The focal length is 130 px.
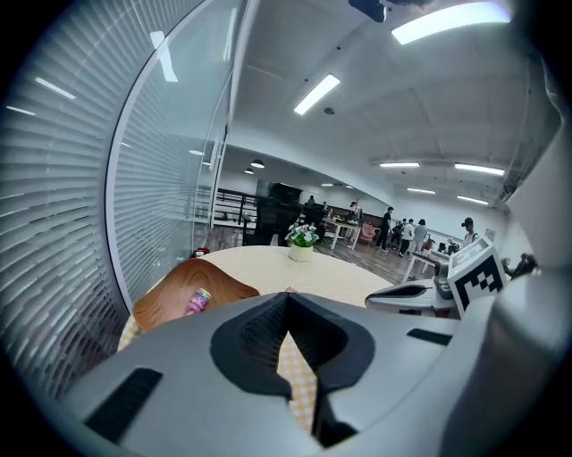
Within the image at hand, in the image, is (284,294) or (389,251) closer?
(284,294)

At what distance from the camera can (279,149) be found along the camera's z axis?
3182 mm

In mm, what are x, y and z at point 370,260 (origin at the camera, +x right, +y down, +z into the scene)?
(2186, 835, 3124)

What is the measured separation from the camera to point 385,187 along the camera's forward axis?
477.9 centimetres

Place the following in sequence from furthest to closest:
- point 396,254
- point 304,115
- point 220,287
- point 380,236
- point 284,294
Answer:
point 380,236
point 396,254
point 304,115
point 220,287
point 284,294

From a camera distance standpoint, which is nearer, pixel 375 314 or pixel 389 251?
pixel 375 314

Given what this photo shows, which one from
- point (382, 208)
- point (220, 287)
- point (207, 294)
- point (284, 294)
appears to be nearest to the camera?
point (284, 294)

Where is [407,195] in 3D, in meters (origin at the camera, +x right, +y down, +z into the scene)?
(5.114, -1.402, 4.505)

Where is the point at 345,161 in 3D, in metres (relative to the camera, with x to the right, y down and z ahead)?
(1.912, -2.165, 3.891)

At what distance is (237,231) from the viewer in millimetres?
3106

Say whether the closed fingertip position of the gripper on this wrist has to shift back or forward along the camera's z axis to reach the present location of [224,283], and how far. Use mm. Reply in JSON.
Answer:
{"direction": "forward", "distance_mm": 211}

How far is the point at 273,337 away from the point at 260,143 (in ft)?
12.045

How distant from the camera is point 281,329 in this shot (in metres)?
0.092

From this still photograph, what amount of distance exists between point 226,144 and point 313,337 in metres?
3.594

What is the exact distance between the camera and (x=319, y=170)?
371.3 centimetres

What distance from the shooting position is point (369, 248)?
423.8 cm

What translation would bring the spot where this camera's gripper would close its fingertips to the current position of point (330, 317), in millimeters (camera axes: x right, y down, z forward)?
(17, -2, -43)

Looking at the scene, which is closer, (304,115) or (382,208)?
(304,115)

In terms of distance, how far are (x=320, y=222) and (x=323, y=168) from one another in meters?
1.684

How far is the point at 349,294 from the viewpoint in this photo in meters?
0.459

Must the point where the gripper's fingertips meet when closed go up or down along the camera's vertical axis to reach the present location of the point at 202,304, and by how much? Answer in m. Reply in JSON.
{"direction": "down", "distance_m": 0.116}

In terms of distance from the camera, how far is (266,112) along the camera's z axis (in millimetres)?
2745

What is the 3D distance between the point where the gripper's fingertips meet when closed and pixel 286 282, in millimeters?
387

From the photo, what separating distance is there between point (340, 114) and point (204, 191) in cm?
364.1

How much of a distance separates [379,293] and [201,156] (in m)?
1.499

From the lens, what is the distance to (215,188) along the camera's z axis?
2.727 metres

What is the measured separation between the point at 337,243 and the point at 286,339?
4.173 metres
